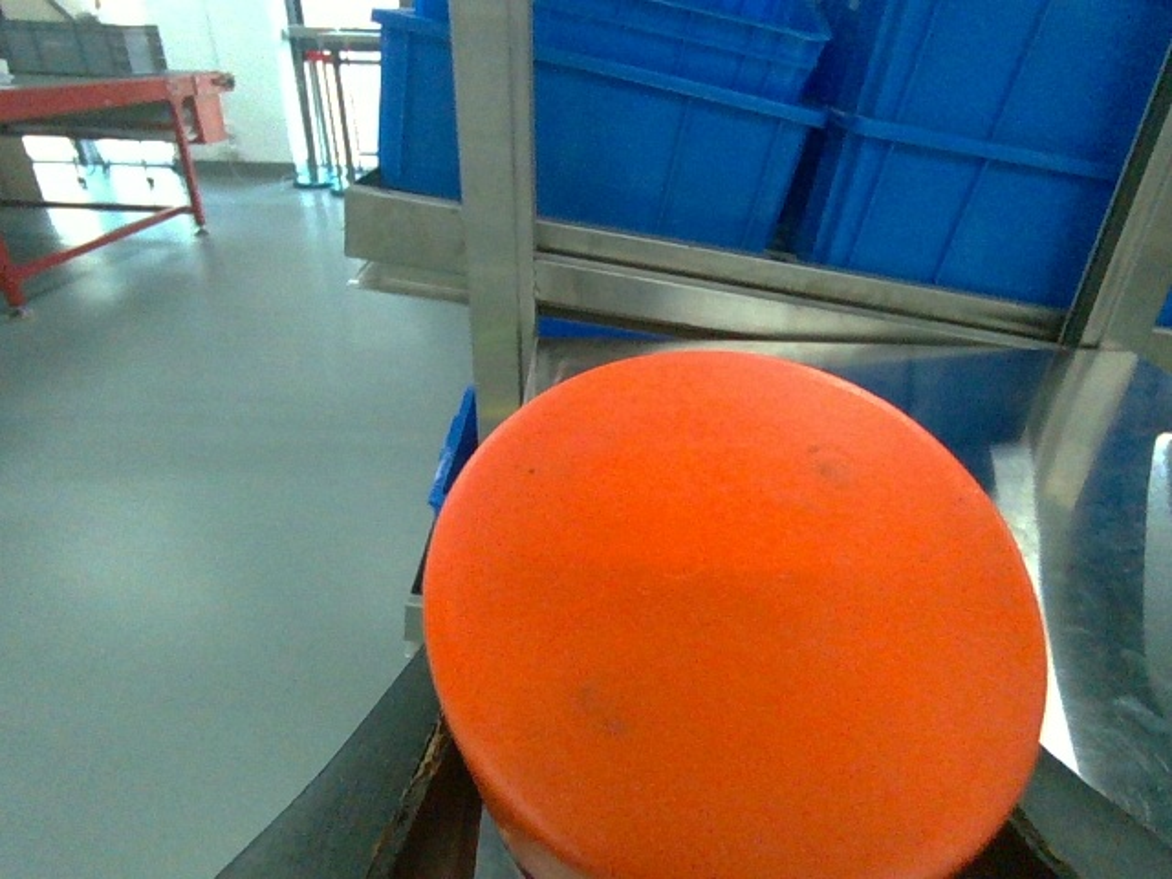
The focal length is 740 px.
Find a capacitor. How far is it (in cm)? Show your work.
Position in the image: (733, 625)
Edge pixels: (423, 614), (1041, 614)
Size in the image = 1041 - 423 = 618 px
Actual size ≈ 5.4 cm
Distance from the camera = focal length * actual size / size in the image = 740 * 5.4 / 618 = 6.5 cm
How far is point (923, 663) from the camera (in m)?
0.062
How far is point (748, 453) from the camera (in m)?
0.065
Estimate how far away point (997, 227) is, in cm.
77.8
